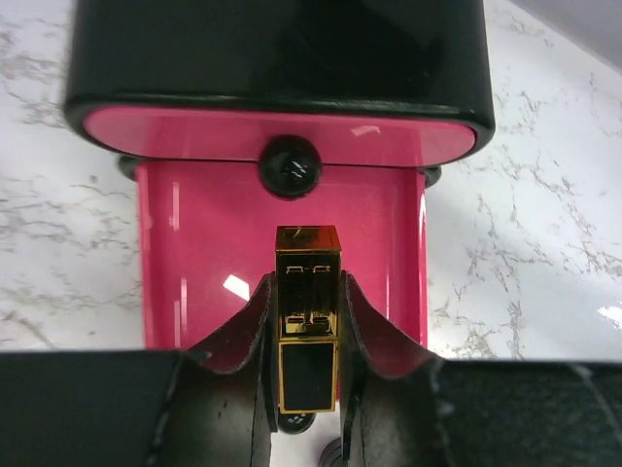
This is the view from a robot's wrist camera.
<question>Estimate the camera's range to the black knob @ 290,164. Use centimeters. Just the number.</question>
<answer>17.1</answer>
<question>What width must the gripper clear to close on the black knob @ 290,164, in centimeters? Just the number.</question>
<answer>2.8</answer>
